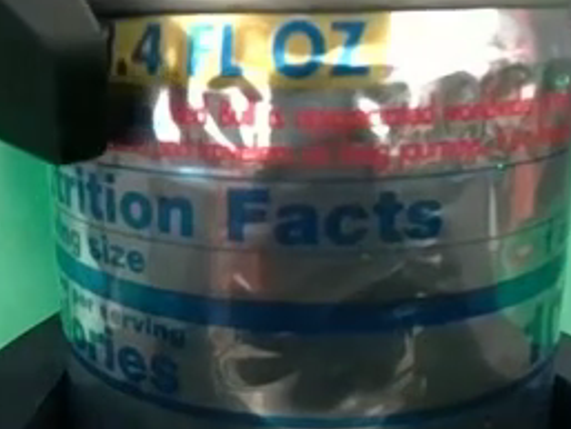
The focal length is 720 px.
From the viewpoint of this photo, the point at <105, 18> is 64 mm away.
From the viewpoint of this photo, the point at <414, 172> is 62 mm away.
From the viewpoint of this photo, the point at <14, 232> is 327 mm away.
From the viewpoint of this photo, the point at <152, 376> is 67 mm away.
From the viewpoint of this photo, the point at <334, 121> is 60 mm away.
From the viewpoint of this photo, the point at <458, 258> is 65 mm away.
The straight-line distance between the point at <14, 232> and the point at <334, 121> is 298 mm.
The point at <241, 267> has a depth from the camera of 62 mm.
